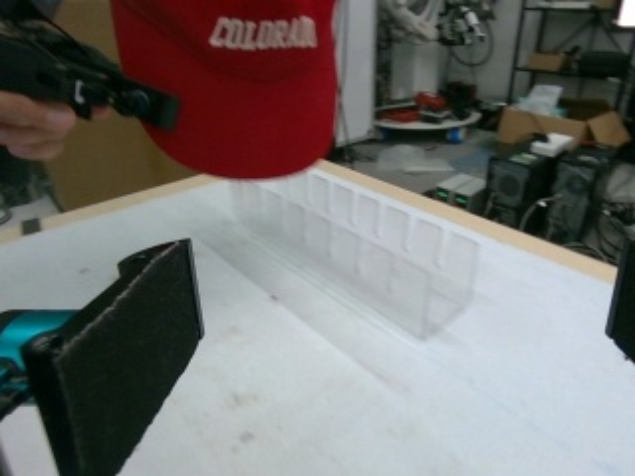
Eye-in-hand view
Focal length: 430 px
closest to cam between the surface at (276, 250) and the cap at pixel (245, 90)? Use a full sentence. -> When the surface at (276, 250) and the cap at pixel (245, 90) are compared by distance to the camera, the closer is the cap at pixel (245, 90).
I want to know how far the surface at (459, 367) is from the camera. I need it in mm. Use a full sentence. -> The z-distance from the camera to the surface at (459, 367) is 316 mm.
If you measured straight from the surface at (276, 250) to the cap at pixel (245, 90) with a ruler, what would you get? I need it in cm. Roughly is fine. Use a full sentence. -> The distance of the surface at (276, 250) from the cap at pixel (245, 90) is about 21 cm.
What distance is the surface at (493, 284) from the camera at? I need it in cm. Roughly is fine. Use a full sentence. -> The z-distance from the camera to the surface at (493, 284) is 40 cm.
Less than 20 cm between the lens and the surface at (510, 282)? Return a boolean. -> false
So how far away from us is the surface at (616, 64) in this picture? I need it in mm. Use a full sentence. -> The camera sees the surface at (616, 64) at a depth of 2440 mm.
